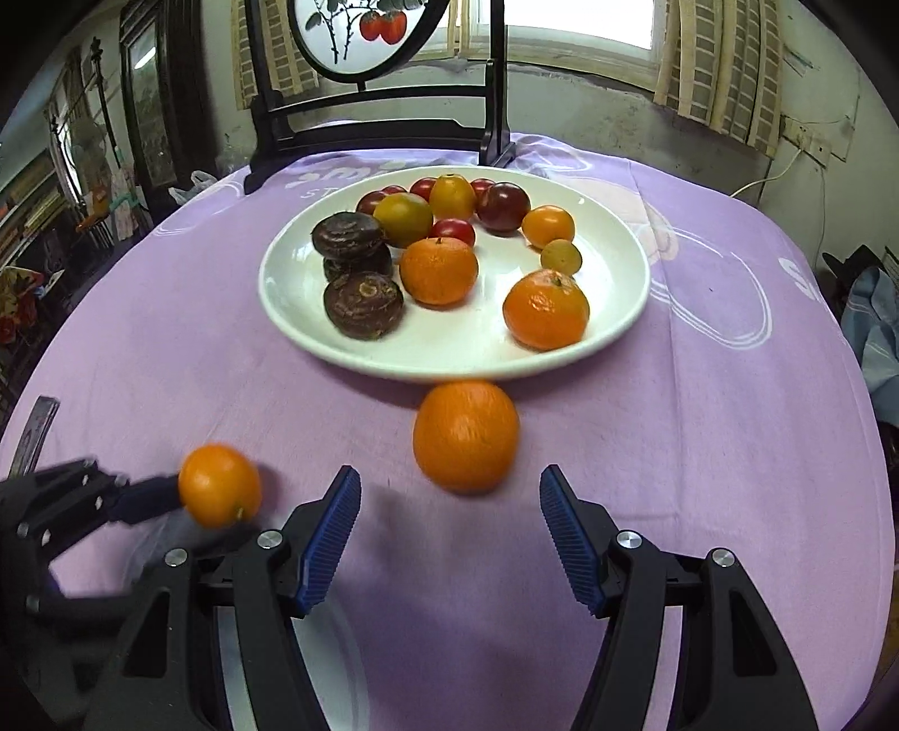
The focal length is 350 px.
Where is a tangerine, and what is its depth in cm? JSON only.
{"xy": [466, 422], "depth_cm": 12.0}
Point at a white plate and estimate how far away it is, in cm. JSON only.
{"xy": [466, 341], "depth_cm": 18.1}
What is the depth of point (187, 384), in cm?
17.8
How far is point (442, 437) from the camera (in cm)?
12.1
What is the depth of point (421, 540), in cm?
12.9
